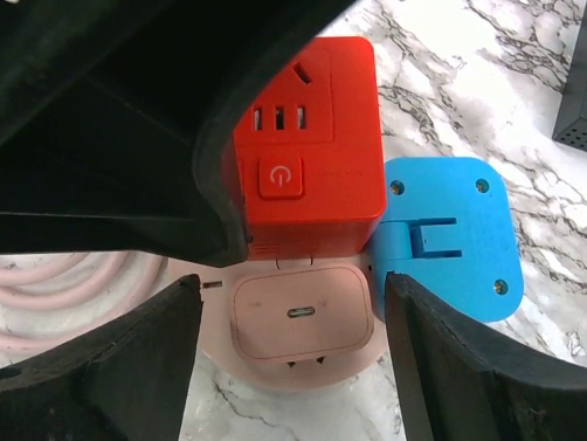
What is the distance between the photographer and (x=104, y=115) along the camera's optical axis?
2.40 inches

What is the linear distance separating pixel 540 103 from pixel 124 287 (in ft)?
0.734

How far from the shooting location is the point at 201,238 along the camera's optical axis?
0.110 metres

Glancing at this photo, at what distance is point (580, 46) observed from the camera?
23.1 centimetres

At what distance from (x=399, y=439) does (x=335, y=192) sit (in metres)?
0.125

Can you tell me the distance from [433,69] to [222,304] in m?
0.161

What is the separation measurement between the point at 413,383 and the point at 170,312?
63mm

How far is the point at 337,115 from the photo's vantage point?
0.132m

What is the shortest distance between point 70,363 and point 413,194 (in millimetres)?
128

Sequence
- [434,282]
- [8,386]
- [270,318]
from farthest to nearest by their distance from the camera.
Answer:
[434,282] → [270,318] → [8,386]

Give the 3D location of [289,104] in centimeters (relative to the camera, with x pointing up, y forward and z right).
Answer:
(3.4, 13.4, -0.1)

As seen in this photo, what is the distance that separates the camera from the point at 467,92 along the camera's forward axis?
0.761 ft

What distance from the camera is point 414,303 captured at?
111 millimetres

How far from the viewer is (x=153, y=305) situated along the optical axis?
0.115 m

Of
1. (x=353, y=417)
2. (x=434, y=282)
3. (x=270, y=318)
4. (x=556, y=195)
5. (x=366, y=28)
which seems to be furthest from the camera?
(x=366, y=28)

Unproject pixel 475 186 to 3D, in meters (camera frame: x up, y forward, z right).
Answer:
(0.013, 0.175, 0.071)

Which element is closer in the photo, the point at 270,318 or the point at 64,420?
the point at 64,420

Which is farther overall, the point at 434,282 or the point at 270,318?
the point at 434,282

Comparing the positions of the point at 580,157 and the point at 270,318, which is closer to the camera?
the point at 270,318

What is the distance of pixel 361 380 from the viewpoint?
0.198 meters

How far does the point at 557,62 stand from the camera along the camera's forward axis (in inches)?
9.29

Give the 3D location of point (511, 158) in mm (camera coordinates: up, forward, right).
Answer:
(31, 223, 108)

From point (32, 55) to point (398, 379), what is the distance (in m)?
0.124
